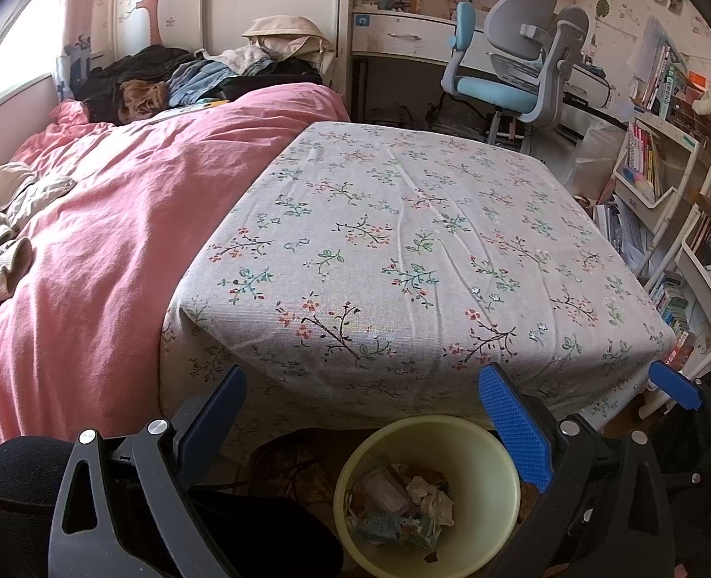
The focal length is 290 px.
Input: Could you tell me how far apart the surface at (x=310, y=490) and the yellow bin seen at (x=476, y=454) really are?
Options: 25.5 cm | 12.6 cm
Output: 25.5 cm
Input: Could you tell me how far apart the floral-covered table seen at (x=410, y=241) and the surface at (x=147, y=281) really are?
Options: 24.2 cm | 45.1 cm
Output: 24.2 cm
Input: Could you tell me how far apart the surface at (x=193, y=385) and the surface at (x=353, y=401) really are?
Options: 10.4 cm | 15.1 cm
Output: 15.1 cm
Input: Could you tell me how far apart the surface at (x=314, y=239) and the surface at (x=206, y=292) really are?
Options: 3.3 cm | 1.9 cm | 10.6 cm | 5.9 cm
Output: 10.6 cm
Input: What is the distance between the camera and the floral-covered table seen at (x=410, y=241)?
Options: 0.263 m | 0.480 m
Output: 0.263 m
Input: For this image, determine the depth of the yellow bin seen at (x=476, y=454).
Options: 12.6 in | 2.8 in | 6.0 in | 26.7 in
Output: 12.6 in
